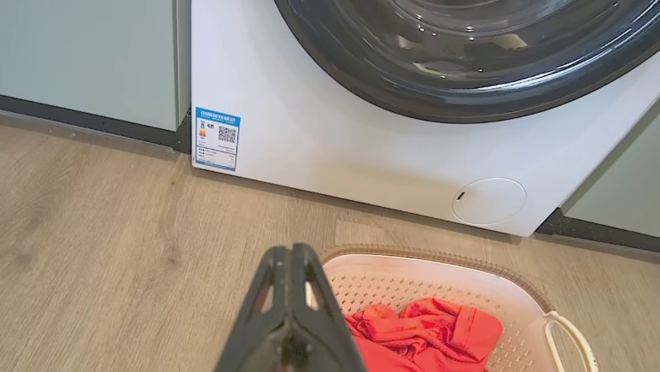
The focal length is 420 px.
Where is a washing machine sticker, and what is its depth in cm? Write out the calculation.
Position in the image: (213, 125)
Edges: (196, 137), (237, 141)
Size in the image = sqrt((237 - 196)^2 + (141 - 137)^2) = 41 px
Real size: about 6.6 cm
Distance from the camera = focal length * real size / size in the image = 420 * 6.6 / 41 = 67.6 cm
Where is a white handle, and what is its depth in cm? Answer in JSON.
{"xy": [559, 320], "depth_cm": 45.4}
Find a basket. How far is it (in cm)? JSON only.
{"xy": [376, 274], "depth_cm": 52.0}
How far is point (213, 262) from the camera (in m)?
0.618
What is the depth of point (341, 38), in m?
0.490
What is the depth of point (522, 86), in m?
0.497
